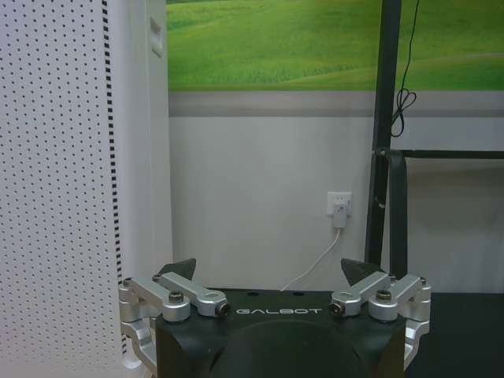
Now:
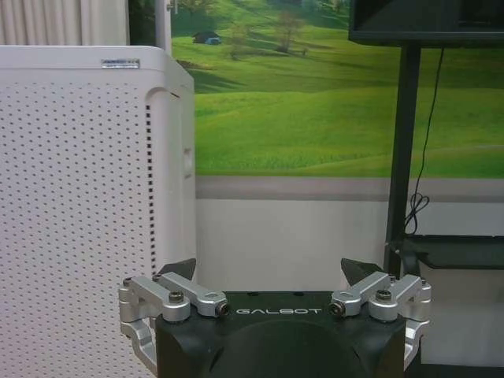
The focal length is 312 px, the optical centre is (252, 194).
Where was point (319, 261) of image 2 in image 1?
[304, 182]
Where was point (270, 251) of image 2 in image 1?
[253, 173]
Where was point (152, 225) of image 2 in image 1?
[109, 69]
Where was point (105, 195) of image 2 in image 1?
[57, 33]
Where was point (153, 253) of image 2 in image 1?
[110, 101]
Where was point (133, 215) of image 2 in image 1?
[88, 56]
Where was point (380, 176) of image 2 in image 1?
[367, 89]
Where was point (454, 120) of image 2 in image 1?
[444, 27]
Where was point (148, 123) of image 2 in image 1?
out of view
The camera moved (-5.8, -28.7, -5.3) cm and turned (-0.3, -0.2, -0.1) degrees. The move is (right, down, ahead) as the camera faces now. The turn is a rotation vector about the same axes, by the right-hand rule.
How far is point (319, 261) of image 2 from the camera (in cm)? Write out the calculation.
Match in image 1: (304, 182)
Lens distortion: small
With the camera's turn undone = (304, 182) rotated by (0.3, 0.2, 0.1) degrees = (305, 180)
Disparity in y = 180 - 261 = -81 px
Pixels from centre = 180 - 194 = -14 px
Depth = (focal length × move down - pixels from centre × move ahead) / disparity = (312 × (-28.7) - (-14) × (-5.3)) / (-81) = (-8954.4 - 74.2) / (-81) = -9028.6 / (-81) = 111.5 cm
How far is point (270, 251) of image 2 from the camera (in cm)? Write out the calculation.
Match in image 1: (253, 173)
Lens distortion: small
With the camera's turn undone = (253, 173) rotated by (0.3, 0.2, 0.1) degrees = (254, 171)
Disparity in y = 171 - 251 = -80 px
Pixels from centre = 171 - 194 = -23 px
Depth = (focal length × move down - pixels from centre × move ahead) / disparity = (312 × (-28.7) - (-23) × (-5.3)) / (-80) = (-8954.4 - 121.9) / (-80) = -9076.3 / (-80) = 113.5 cm
